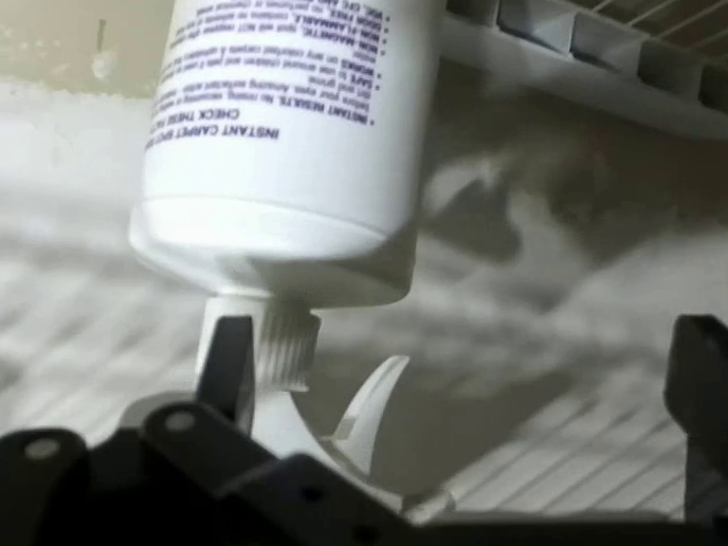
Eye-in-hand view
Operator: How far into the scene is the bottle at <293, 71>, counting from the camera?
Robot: 187 mm
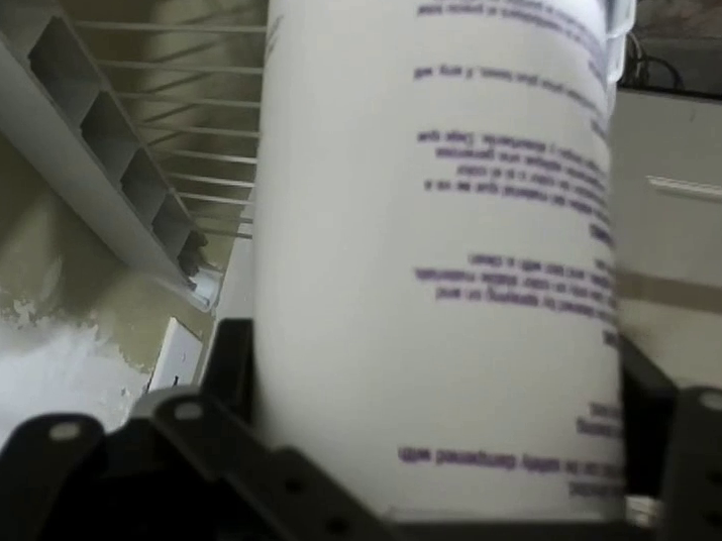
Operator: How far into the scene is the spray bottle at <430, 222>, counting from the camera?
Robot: 126 mm
